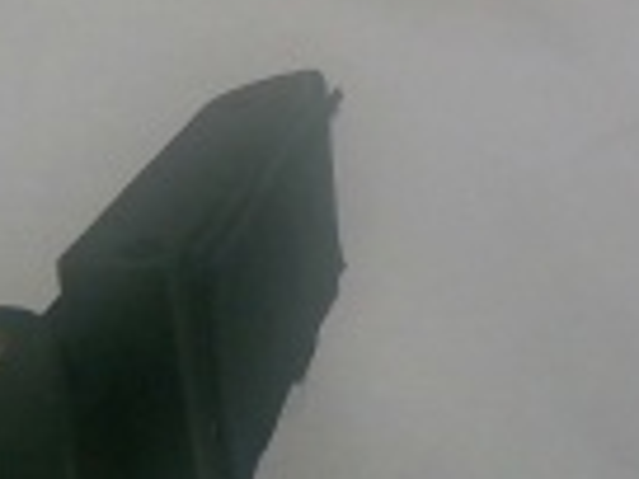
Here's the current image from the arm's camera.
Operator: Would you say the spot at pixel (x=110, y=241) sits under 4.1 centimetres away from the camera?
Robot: No.
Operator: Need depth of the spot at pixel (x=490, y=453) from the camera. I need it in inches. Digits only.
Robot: 6.1
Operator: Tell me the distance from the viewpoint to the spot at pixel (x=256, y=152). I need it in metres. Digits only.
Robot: 0.087
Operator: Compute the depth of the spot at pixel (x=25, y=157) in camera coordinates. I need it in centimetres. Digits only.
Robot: 17.9
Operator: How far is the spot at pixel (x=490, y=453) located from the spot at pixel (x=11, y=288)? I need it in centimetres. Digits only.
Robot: 7.3
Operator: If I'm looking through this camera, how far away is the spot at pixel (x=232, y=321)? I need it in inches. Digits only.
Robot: 3.2
